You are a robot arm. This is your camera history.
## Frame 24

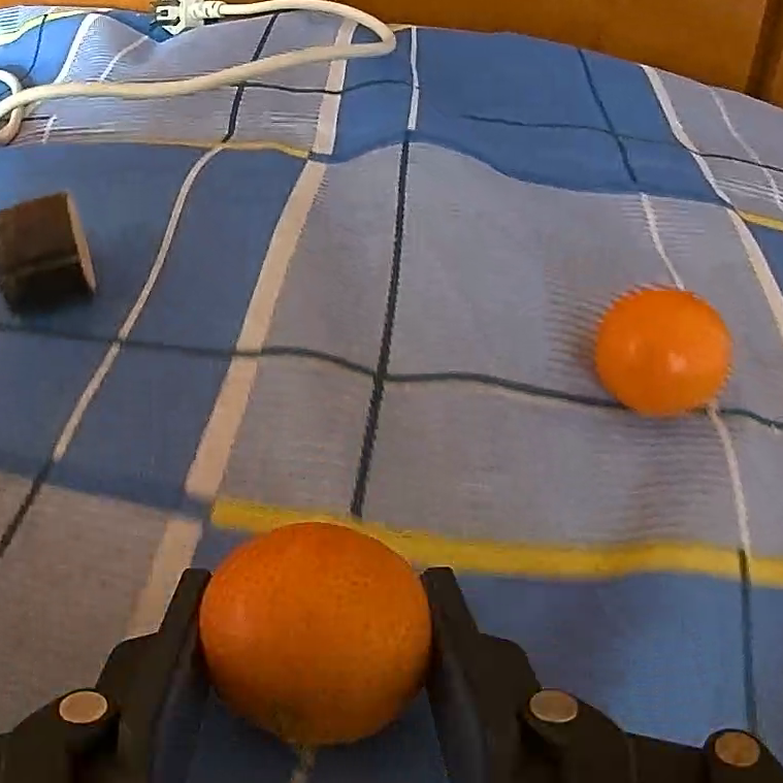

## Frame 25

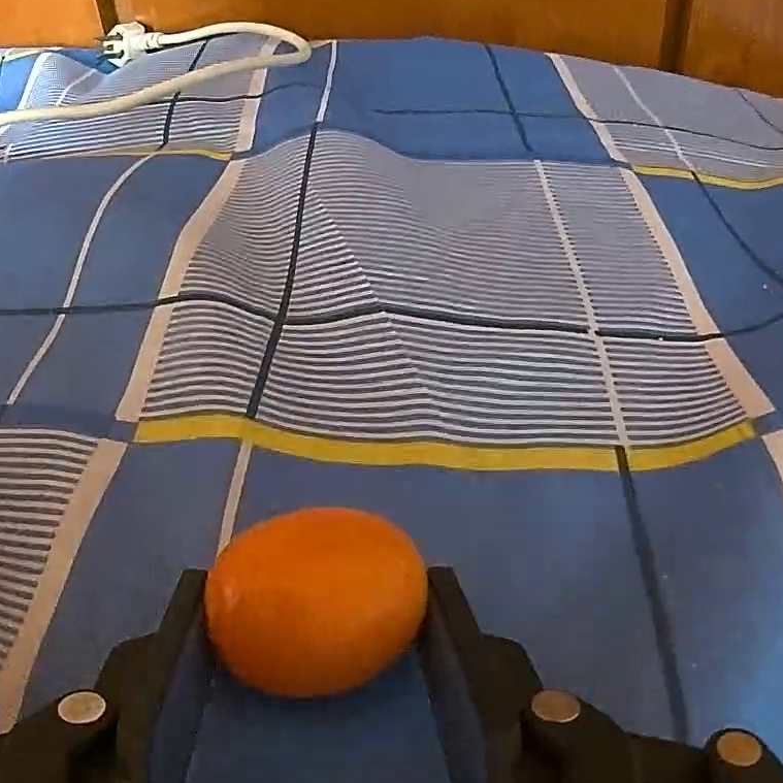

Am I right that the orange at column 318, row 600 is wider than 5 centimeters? no
